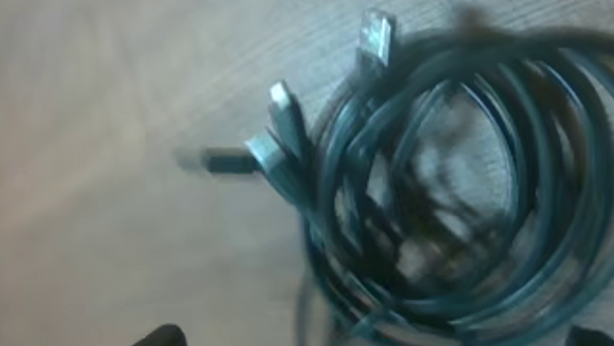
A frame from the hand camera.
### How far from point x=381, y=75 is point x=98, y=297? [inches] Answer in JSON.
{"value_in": 12.1}

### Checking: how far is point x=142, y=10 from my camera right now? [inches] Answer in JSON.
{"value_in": 13.3}

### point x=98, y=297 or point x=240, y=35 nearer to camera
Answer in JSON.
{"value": "point x=240, y=35"}

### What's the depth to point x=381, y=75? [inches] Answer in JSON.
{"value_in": 7.5}

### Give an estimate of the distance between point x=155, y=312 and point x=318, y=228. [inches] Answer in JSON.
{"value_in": 7.3}

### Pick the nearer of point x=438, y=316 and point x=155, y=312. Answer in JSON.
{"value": "point x=438, y=316"}

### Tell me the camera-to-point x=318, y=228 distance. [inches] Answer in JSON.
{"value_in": 8.5}

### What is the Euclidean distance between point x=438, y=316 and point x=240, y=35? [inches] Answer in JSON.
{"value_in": 5.8}

